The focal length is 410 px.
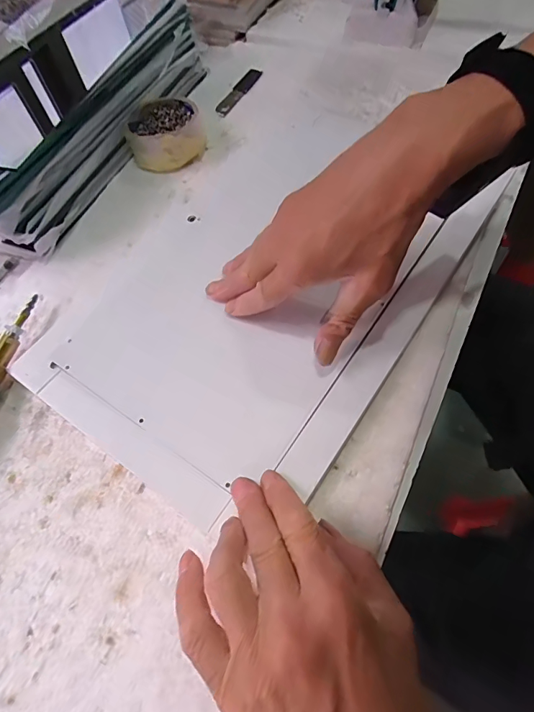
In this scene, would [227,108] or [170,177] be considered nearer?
[170,177]

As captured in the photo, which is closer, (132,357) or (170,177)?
(132,357)

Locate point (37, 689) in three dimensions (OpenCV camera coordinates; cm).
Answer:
(-13.1, 19.0, 23.6)

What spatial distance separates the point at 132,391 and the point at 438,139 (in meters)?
0.258

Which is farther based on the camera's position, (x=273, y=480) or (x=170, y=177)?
(x=170, y=177)

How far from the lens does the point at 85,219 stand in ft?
1.472

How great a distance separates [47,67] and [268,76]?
42.82 inches

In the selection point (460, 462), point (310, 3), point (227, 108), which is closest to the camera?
point (227, 108)

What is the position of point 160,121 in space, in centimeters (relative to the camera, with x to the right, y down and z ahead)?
(-12.4, -27.4, 48.3)

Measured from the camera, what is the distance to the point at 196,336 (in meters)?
0.338

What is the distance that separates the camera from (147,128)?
48.5 cm

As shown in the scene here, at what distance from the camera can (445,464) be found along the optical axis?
1.059m

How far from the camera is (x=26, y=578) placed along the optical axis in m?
0.268

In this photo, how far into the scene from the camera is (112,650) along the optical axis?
0.244 meters

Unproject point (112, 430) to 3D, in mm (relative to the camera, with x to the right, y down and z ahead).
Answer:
(-111, 53, 298)

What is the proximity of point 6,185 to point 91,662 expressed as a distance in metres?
0.372

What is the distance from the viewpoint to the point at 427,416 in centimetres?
31.3

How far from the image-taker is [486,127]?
0.721 ft

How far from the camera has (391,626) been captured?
20.3 centimetres

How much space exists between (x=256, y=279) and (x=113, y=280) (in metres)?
0.158

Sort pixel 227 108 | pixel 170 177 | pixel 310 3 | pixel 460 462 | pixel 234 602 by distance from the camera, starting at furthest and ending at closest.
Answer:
1. pixel 460 462
2. pixel 310 3
3. pixel 227 108
4. pixel 170 177
5. pixel 234 602

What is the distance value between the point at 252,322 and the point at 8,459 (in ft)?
0.696

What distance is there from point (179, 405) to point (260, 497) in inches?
3.80
